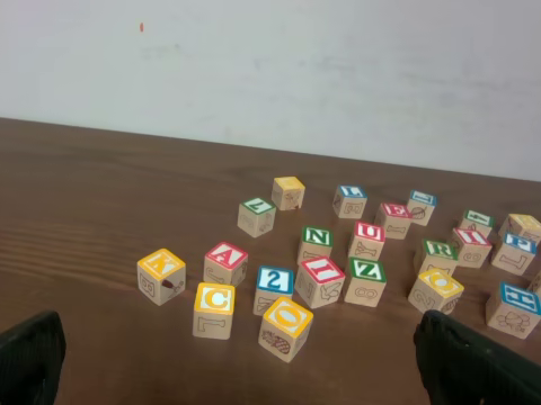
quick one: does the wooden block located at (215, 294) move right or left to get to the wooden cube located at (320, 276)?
Right

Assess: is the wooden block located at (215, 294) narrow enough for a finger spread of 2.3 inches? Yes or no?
Yes

